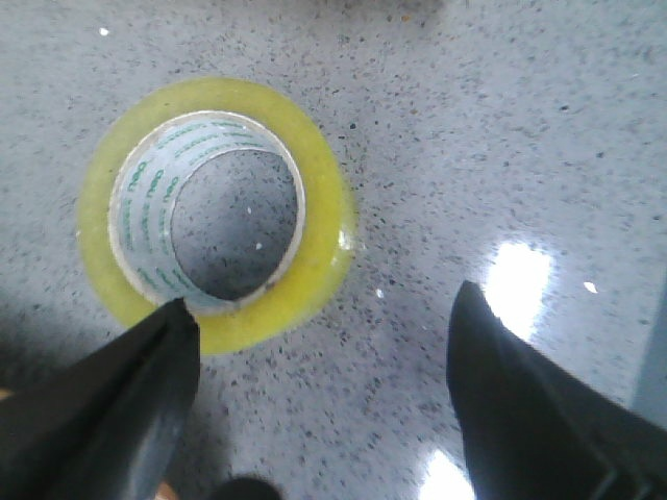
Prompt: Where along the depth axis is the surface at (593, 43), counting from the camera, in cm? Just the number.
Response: 23.4

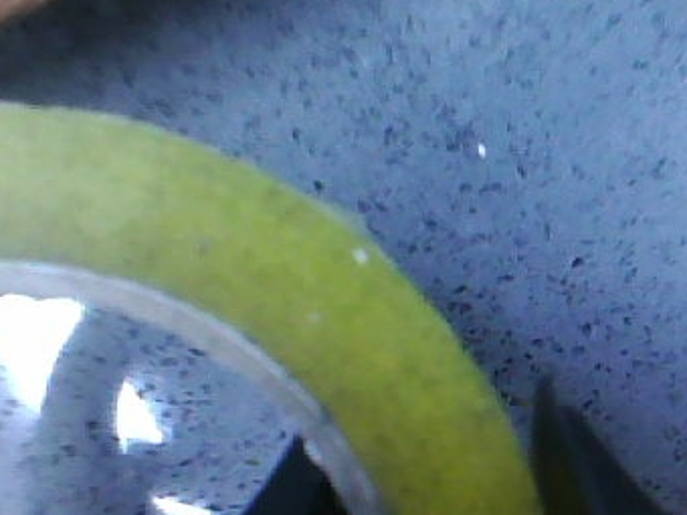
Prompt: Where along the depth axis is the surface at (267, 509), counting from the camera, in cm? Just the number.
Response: 9.3

